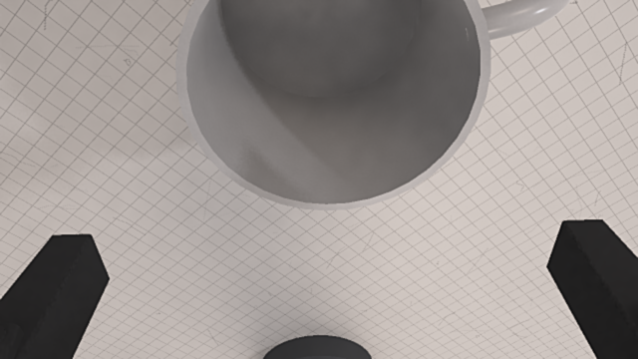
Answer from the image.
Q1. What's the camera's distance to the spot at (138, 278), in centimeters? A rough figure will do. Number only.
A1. 31

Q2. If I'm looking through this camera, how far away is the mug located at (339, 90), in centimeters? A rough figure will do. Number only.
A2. 23

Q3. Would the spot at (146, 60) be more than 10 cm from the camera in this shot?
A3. yes

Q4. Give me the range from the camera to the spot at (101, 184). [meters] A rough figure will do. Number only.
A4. 0.26

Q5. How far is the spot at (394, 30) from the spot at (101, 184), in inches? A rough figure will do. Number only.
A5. 7

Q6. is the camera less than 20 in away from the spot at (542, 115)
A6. yes

